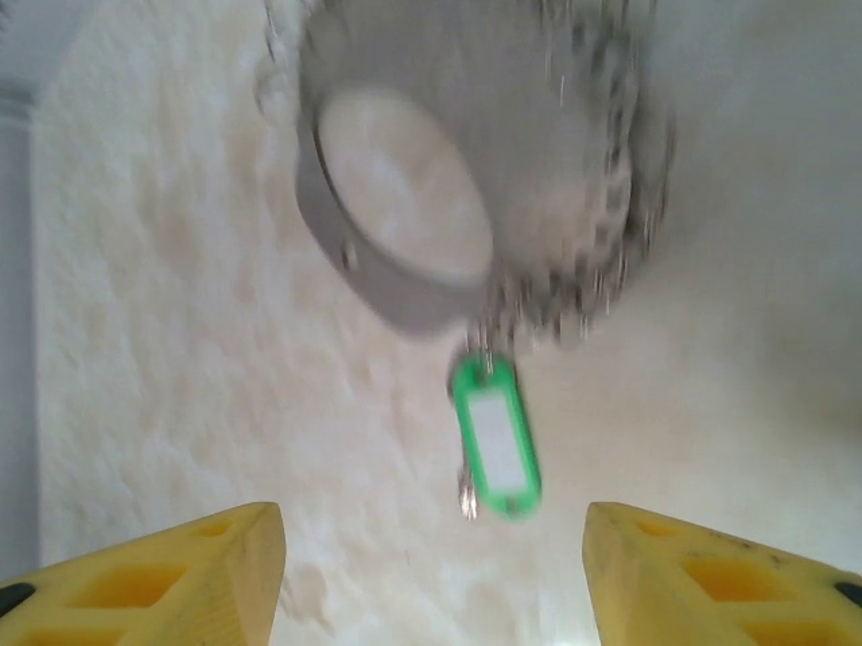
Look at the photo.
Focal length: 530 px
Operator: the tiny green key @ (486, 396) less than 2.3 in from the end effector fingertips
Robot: nope
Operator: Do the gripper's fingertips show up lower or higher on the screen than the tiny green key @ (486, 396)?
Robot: lower
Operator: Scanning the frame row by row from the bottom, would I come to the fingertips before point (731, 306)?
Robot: yep
